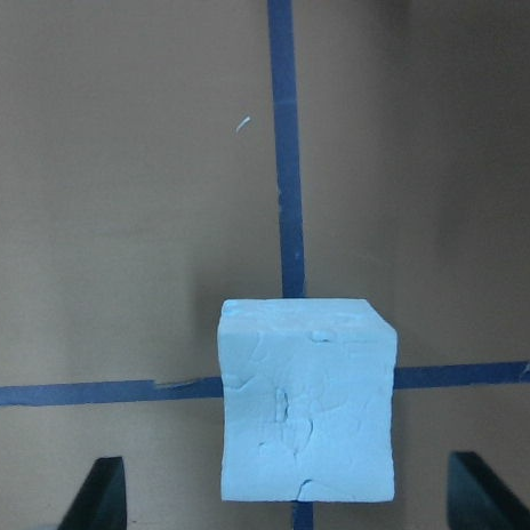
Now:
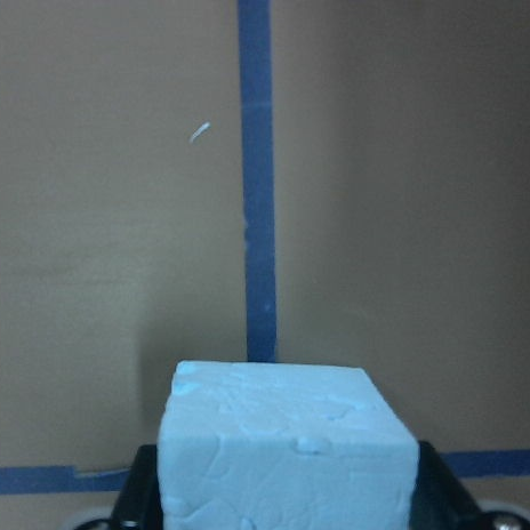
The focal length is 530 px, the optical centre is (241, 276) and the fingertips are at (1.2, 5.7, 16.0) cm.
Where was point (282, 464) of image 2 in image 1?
[303, 349]
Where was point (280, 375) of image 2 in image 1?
[301, 304]
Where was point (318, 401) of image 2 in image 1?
[328, 316]
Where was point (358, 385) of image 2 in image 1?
[358, 307]
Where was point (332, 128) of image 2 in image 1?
[344, 116]
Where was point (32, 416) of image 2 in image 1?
[121, 342]
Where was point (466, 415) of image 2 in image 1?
[454, 335]
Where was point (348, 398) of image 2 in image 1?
[351, 313]
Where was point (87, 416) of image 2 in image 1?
[161, 341]
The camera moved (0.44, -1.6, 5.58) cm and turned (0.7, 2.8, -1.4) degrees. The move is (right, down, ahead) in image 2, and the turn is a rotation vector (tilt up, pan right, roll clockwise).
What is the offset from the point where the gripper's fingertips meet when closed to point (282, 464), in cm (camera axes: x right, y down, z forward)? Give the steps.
In image 1: (303, 349)
Lens distortion: small
Without the rotation = (303, 349) rotated by (-0.7, -2.8, 1.4) degrees = (275, 356)
Shift in y = 356 − 464 = -108 px
Pixels from centre = 356 − 276 = 80 px
Depth = (focal length × move down − pixels from centre × move ahead) ÷ shift = (530 × (-1.6) − 80 × 5.58) ÷ (-108) = (-848 − 446.4) ÷ (-108) = -1294.4 ÷ (-108) = 12.0 cm
Right of the camera = (x − centre x) × depth ÷ focal length = (282 − 241) × 12.0 ÷ 530 = 0.9 cm
Down from the camera = (y − centre y) × depth ÷ focal length = (464 − 276) × 12.0 ÷ 530 = 4.3 cm
From the fingertips = (right, down, depth) − fingertips = (0.9, 4.3, 12.0) − (1.2, 5.7, 16.0) = (-0.3, -1.4, -4.0) cm
Would the fingertips close on that exact spot? no
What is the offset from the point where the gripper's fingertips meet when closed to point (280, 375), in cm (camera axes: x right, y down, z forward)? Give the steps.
In image 1: (301, 304)
Lens distortion: small
Without the rotation = (301, 304) rotated by (-0.7, -2.8, 1.4) degrees = (274, 312)
Shift in y = 312 − 375 = -63 px
Pixels from centre = 312 − 276 = 36 px
Depth = (focal length × move down − pixels from centre × move ahead) ÷ shift = (530 × (-1.6) − 36 × 5.58) ÷ (-63) = (-848 − 200.88) ÷ (-63) = -1048.88 ÷ (-63) = 16.6 cm
Right of the camera = (x − centre x) × depth ÷ focal length = (280 − 241) × 16.6 ÷ 530 = 1.2 cm
Down from the camera = (y − centre y) × depth ÷ focal length = (375 − 276) × 16.6 ÷ 530 = 3.1 cm
From the fingertips = (right, down, depth) − fingertips = (1.2, 3.1, 16.6) − (1.2, 5.7, 16.0) = (0.0, -2.6, 0.6) cm
Would the fingertips close on that exact spot? no
